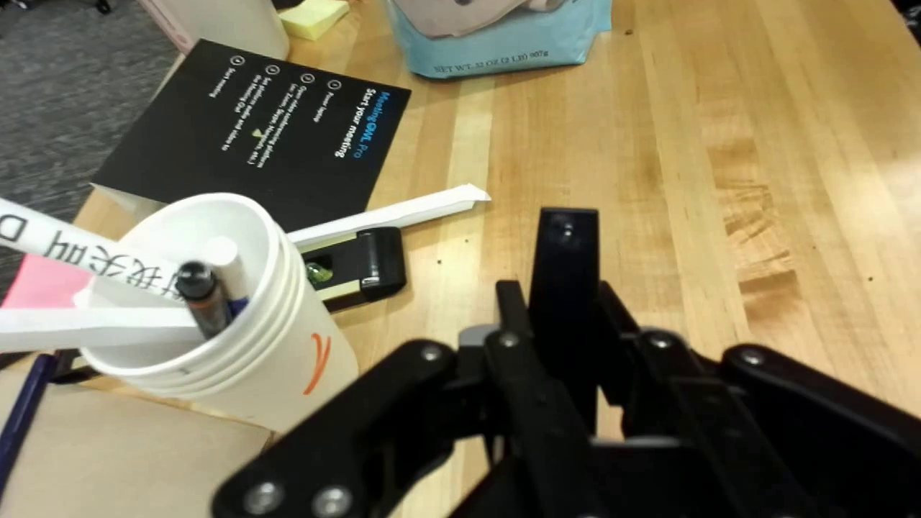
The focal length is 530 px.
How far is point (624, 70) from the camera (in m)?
0.379
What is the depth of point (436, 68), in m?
0.400
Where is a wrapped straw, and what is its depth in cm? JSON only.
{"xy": [404, 211], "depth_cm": 32.6}
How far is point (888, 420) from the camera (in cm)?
9.9
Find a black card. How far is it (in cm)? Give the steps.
Location: (288, 143)
Edges: (143, 113), (381, 170)
Span in pixels = √((381 − 143)² + (170 − 113)²) = 245 px
True span ≈ 17.4 cm
Distance = focal length × true span / span in pixels = 530 × 17.4 / 245 = 37.6 cm
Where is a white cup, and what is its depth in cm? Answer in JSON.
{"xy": [309, 359], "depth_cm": 22.7}
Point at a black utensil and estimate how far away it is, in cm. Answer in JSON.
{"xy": [567, 245], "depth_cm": 15.2}
